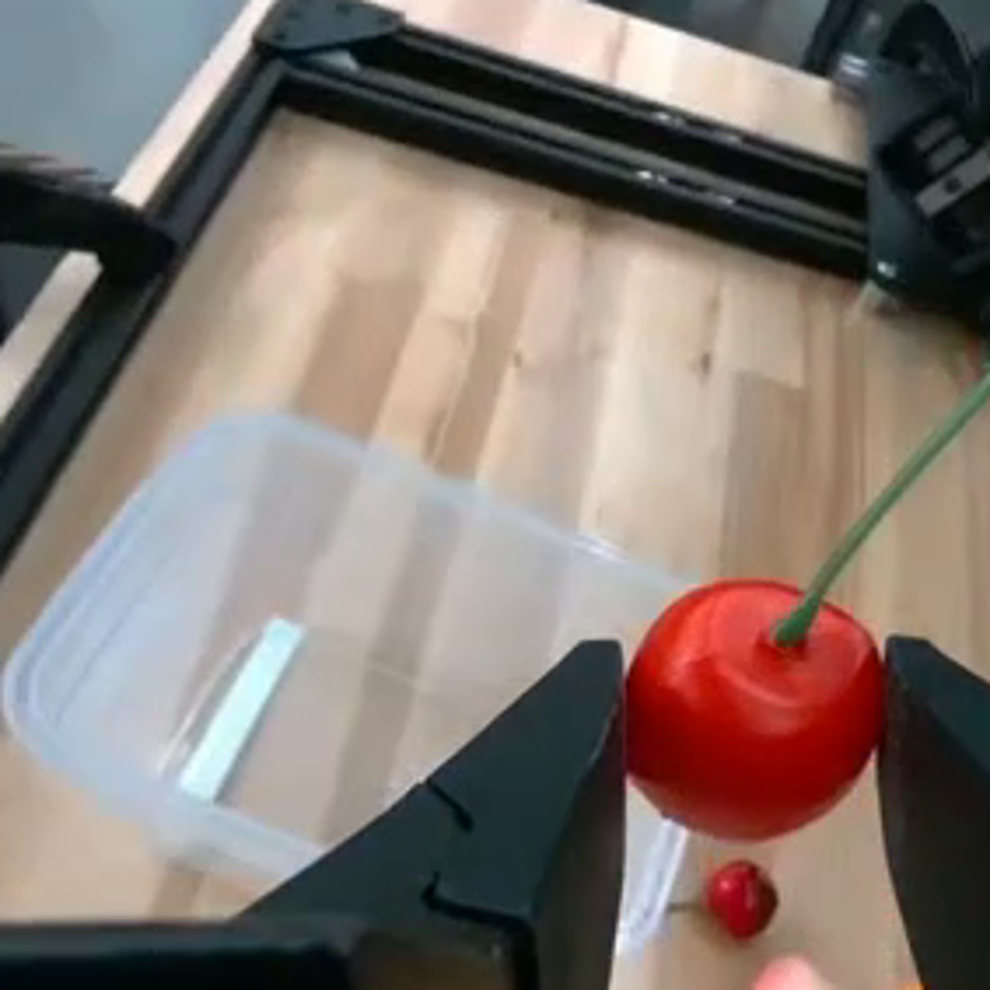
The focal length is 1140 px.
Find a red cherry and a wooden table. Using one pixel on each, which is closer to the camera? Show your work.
Red cherry: pixel (757, 708), depth ≈ 9.6 cm
Wooden table: pixel (585, 355), depth ≈ 51.1 cm
Comparison: 9.6 < 51.1
Answer: red cherry
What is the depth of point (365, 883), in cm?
6.1
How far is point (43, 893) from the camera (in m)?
0.320
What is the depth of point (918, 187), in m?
0.597
